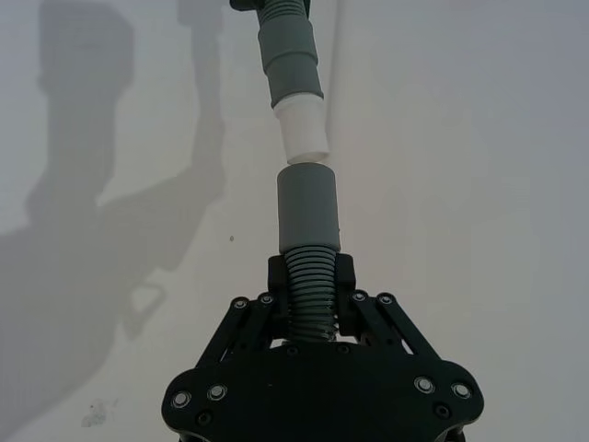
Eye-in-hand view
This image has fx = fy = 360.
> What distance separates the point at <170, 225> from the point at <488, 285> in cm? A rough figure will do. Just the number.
31
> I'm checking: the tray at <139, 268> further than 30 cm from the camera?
no tray in this image
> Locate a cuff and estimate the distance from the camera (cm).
<308, 208>, 17 cm
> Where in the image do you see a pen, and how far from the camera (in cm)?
not in frame
